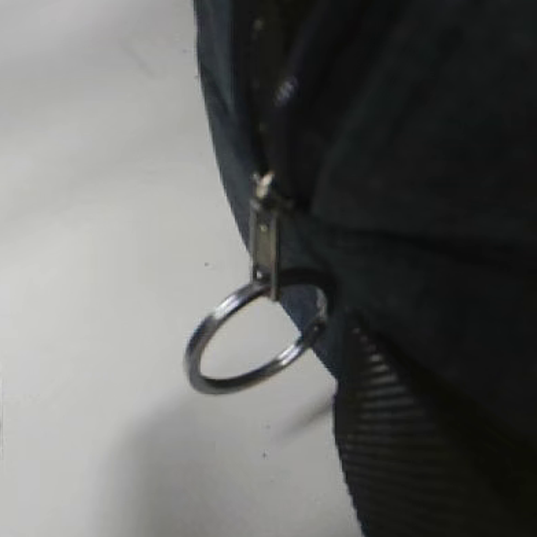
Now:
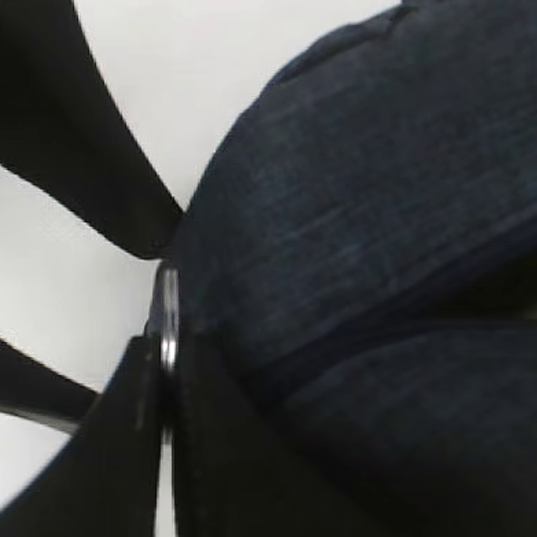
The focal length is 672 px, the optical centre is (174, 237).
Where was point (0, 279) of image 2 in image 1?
[42, 146]
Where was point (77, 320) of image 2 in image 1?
[137, 180]
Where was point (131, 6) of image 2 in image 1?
out of view
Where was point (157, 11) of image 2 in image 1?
out of view
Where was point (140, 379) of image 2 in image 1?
on the gripper
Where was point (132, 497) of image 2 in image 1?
on the gripper
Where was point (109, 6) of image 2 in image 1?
out of view
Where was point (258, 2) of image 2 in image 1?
out of view
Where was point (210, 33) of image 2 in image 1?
out of view
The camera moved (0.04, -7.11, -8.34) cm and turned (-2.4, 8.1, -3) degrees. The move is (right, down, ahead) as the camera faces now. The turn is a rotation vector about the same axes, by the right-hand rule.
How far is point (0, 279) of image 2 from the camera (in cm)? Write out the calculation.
In image 1: (42, 146)
Lens distortion: small
With the camera's turn undone = (42, 146) rotated by (2.4, -8.1, 3) degrees = (-55, 103)
Disparity in y = 103 - 279 = -176 px
Pixels from centre = 103 - 237 = -134 px
Depth = (focal length * move down - pixels from centre * move ahead) / disparity = (672 * (-7.11) - (-134) * (-8.34)) / (-176) = (-4777.92 - 1117.56) / (-176) = -5895.48 / (-176) = 33.5 cm
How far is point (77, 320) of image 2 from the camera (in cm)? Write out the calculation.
In image 1: (137, 180)
Lens distortion: small
With the camera's turn undone = (137, 180) rotated by (2.4, -8.1, 3) degrees = (44, 146)
Disparity in y = 146 - 320 = -174 px
Pixels from centre = 146 - 237 = -91 px
Depth = (focal length * move down - pixels from centre * move ahead) / disparity = (672 * (-7.11) - (-91) * (-8.34)) / (-174) = (-4777.92 - 758.94) / (-174) = -5536.86 / (-174) = 31.8 cm
